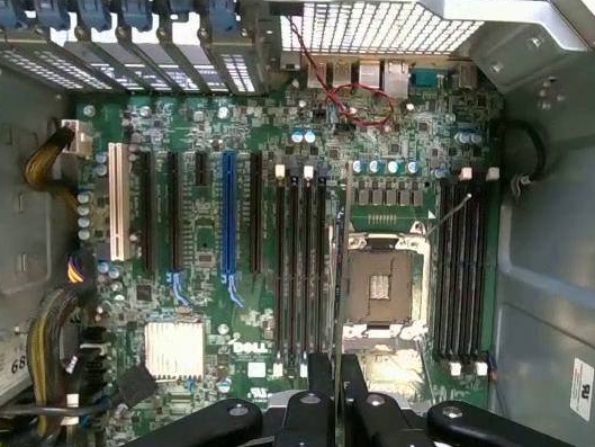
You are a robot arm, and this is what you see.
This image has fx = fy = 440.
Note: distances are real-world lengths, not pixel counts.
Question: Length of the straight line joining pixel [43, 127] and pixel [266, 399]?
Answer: It's about 25.8 cm.

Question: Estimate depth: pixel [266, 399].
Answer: Roughly 34.6 cm.

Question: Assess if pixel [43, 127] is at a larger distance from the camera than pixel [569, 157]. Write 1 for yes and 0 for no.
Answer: 1

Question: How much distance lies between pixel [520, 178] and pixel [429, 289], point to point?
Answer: Looks like 10.5 cm.

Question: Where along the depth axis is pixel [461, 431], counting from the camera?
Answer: Maybe 9.5 cm.

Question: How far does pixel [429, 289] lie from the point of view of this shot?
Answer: 34.3 cm or so.

